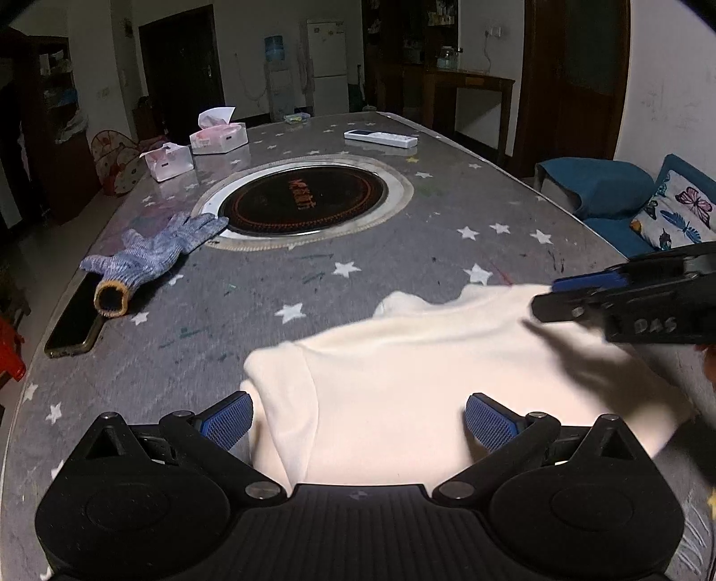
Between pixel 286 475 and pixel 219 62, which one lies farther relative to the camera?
pixel 219 62

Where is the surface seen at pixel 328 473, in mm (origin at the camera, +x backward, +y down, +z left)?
(-141, 73, 15)

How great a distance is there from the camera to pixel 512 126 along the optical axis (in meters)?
2.016

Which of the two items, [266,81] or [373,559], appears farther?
[266,81]

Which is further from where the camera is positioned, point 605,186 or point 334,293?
point 605,186

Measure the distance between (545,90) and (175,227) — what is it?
2464mm

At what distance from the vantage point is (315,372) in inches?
7.11

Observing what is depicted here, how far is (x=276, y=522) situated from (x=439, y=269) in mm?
268

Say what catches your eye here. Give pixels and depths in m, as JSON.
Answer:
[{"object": "grey star-patterned table", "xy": [358, 277], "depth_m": 0.286}, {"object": "round black cooktop", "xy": [304, 201], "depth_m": 0.418}, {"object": "blue knit glove", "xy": [152, 255], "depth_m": 0.314}, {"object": "white remote", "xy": [381, 139], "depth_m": 0.585}, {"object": "blue sofa", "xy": [627, 201], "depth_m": 0.967}, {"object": "dark phone", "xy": [76, 322], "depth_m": 0.250}]

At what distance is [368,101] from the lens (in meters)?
3.693

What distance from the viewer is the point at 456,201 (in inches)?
15.56

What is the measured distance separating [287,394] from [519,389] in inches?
5.06

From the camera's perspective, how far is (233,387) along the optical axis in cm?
20.8

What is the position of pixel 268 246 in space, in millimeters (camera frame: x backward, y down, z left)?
(-333, -70, 95)

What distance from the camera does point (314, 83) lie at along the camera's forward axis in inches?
137.58

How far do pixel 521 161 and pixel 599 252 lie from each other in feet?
7.363

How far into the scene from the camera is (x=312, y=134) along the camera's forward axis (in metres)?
0.694

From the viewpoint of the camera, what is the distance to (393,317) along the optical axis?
0.214 metres
